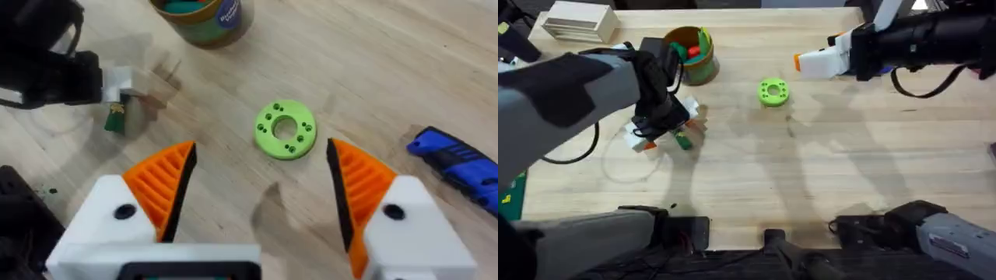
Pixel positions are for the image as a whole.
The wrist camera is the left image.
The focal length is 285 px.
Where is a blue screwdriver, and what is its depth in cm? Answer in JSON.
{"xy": [456, 158], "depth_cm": 33.7}
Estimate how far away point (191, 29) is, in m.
0.430
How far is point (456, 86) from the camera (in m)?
0.392
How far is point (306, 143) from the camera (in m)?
0.394
